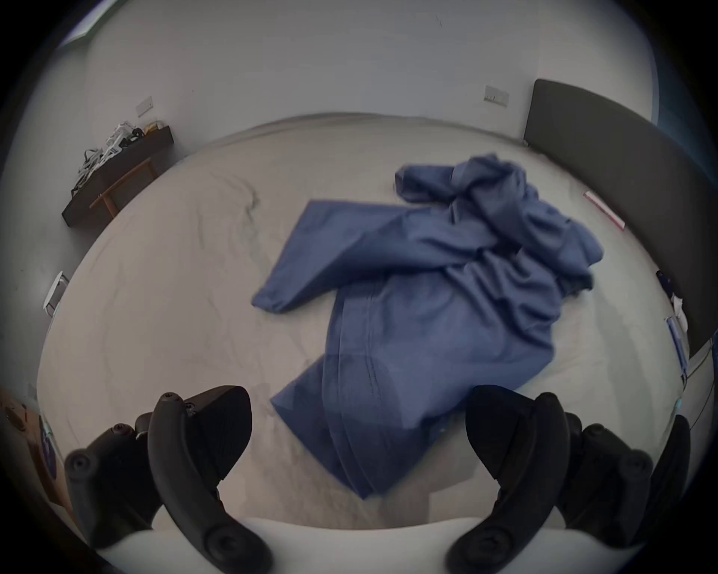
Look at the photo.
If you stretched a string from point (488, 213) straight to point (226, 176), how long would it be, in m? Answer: ~0.508 metres
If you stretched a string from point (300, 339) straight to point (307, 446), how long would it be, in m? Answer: ~0.075 metres
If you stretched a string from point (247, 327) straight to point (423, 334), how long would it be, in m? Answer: ~0.135 metres
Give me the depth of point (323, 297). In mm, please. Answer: ~171 millimetres
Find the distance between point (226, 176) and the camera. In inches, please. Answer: ~14.9 inches
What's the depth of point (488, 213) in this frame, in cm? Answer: ~17.8 centimetres
